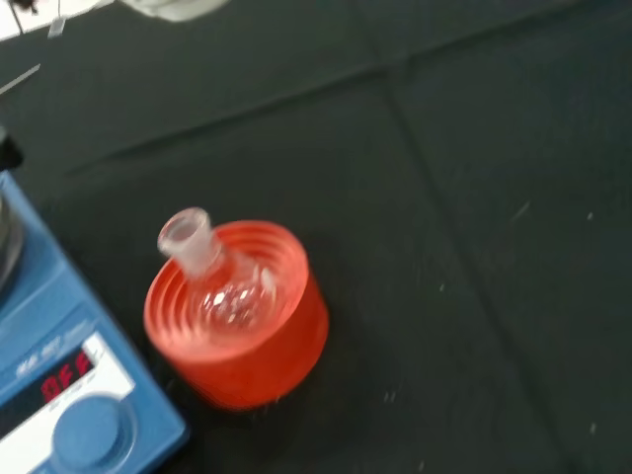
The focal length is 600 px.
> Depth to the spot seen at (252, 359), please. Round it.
Approximately 31 cm.
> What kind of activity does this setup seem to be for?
It looks like chemistry lab work is being set up or carried out with glassware and a benchtop device.
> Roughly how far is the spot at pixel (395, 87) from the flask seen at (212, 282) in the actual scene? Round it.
Approximately 26 cm.
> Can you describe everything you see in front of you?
I see a small clear glass flask sitting in a round, ridged red-orange holder on a dark, creased surface. To the left is part of a blue device with a round knob and a display showing red letters. A few partly visible items, including something whitish, are at the top edge.
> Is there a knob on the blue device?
Yes, a round blue one.
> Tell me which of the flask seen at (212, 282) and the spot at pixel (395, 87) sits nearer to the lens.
The flask seen at (212, 282).
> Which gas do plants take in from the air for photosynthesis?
Carbon dioxide.
